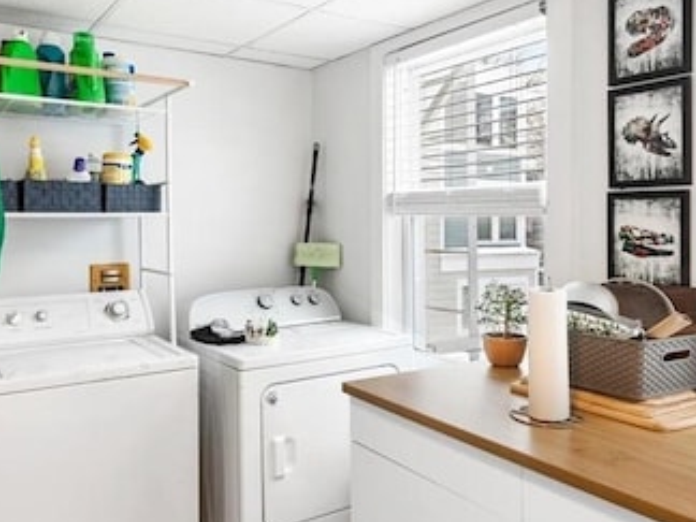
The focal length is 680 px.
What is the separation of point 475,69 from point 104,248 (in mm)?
1674

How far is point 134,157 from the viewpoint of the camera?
8.77ft

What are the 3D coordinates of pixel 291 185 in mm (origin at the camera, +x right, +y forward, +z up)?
(-284, 3369, 380)

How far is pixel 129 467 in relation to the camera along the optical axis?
2.29 m

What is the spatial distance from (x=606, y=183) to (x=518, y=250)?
0.59 m

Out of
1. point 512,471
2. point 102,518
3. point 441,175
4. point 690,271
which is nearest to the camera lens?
point 512,471

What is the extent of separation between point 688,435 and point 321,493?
4.64 feet

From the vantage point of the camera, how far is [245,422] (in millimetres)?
2394

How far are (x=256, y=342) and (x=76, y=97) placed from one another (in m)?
1.13

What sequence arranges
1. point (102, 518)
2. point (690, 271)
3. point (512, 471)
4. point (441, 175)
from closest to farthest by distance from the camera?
1. point (512, 471)
2. point (690, 271)
3. point (102, 518)
4. point (441, 175)

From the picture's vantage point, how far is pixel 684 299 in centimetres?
182

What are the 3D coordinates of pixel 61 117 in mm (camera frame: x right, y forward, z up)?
(-1149, 2683, 580)

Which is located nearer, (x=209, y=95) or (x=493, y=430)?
(x=493, y=430)

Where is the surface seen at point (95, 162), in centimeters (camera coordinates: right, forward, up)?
(-104, 278, 41)

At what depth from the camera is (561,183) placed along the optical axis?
216 centimetres

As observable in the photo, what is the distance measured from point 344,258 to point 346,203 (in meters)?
0.26

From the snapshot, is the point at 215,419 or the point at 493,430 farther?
the point at 215,419

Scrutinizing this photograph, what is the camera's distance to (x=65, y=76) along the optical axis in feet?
8.07

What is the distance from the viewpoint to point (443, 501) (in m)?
1.61

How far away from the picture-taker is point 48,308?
260 cm

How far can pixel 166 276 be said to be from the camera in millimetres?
2892

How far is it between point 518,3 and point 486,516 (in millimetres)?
1646
